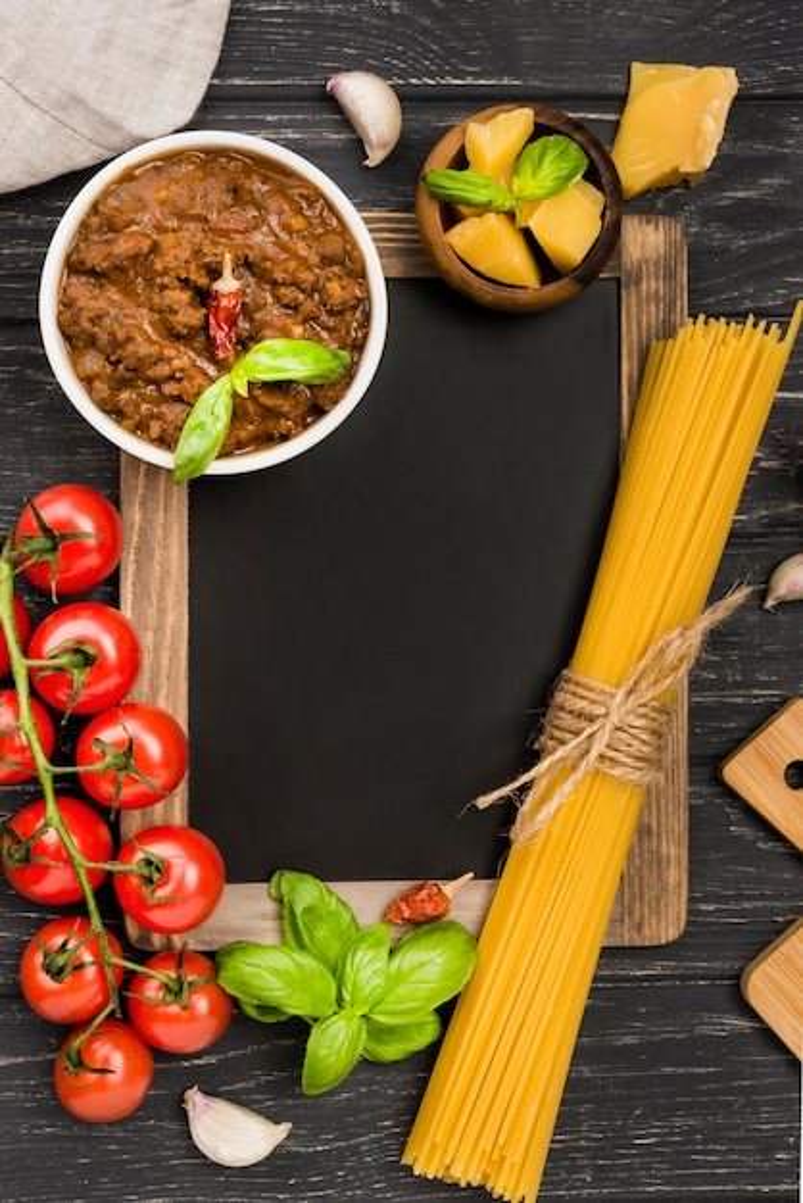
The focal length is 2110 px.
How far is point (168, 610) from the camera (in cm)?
62.4
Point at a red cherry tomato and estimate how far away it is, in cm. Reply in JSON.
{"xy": [170, 879], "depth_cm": 59.6}
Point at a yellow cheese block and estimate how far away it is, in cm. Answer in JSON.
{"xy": [671, 123], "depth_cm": 63.2}
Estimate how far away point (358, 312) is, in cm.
58.7
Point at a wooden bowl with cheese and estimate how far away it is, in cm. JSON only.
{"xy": [519, 208], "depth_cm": 59.6}
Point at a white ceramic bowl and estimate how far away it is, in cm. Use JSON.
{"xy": [269, 158], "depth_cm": 58.1}
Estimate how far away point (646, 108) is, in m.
0.633
